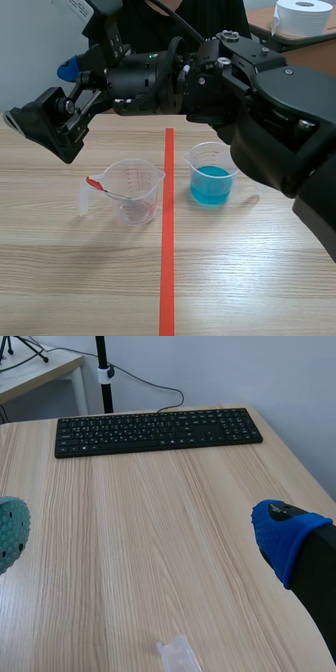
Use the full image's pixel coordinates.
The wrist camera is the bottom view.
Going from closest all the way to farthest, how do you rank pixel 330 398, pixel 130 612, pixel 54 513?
pixel 130 612 < pixel 54 513 < pixel 330 398

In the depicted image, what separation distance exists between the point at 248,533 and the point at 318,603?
0.343 meters

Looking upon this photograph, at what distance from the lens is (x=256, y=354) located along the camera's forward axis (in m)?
0.597

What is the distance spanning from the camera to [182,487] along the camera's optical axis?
47.5 cm

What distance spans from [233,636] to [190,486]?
0.807ft

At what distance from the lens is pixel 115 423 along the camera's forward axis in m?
0.569

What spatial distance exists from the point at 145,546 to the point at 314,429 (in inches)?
20.05

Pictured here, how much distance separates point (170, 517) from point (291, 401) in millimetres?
426

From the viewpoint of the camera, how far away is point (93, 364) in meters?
0.847

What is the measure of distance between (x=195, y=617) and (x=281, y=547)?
0.261 metres

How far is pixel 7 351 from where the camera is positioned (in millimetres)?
815

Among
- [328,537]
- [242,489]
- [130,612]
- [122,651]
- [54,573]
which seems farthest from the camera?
[242,489]

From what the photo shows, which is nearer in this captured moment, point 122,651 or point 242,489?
point 122,651

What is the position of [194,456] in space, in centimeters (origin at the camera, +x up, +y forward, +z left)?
(9.2, 53.3, -5.2)

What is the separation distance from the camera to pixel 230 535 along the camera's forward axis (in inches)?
16.21

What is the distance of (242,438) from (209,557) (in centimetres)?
29.2

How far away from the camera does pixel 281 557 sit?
0.097 meters

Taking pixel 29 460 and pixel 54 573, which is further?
pixel 29 460

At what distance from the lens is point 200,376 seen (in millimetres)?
693

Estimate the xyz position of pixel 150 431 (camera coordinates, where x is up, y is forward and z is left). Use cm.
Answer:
(14.8, 55.8, 3.5)

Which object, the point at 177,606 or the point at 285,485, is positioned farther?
the point at 285,485

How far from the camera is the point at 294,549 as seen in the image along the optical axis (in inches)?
3.52

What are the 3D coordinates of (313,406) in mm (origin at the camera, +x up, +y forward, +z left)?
(220, 609, -326)
